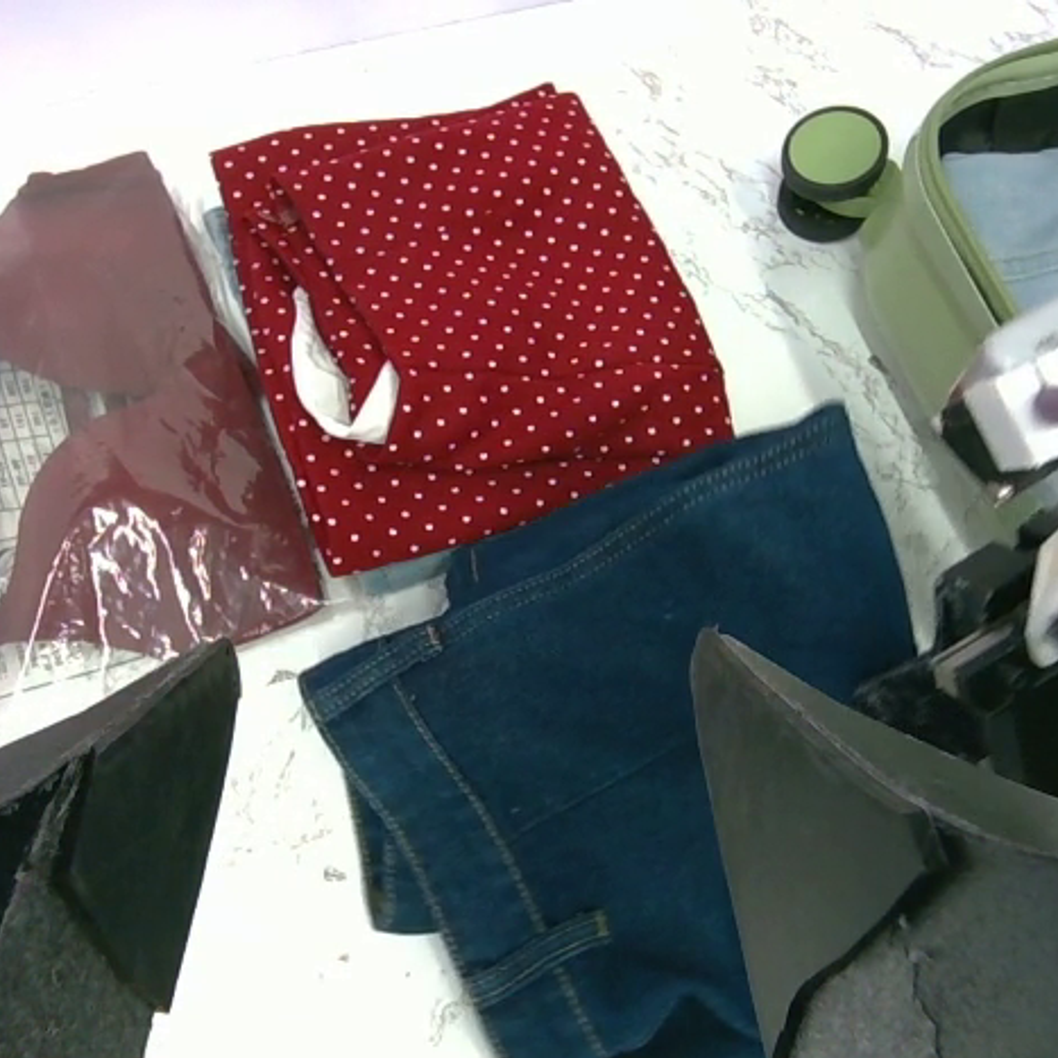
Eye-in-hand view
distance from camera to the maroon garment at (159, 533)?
40.9 cm.

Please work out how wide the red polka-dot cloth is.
21.2 cm.

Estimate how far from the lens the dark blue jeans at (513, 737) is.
36.6 cm.

